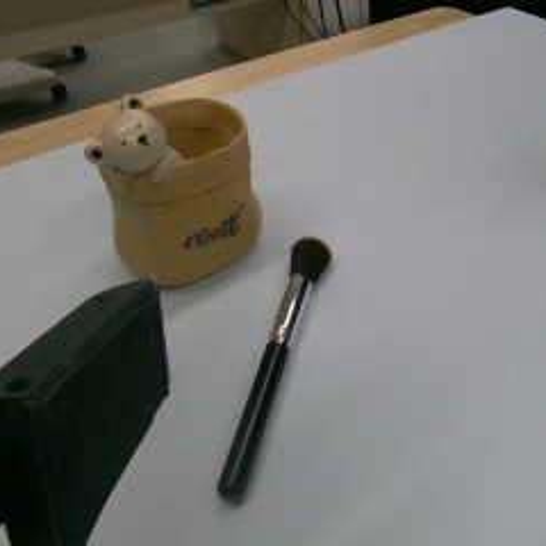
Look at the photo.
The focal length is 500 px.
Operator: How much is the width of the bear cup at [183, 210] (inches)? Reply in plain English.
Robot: That'd be about 2.9 inches.
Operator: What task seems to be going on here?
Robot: The gripper seems to be getting ready to pick up the brush, perhaps to put it in the bear pot.
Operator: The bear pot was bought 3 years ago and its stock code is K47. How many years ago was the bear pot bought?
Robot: The bear pot was bought 3 years ago.
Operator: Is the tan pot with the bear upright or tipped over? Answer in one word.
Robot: Upright
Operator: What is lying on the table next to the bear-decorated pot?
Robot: A black-handled brush
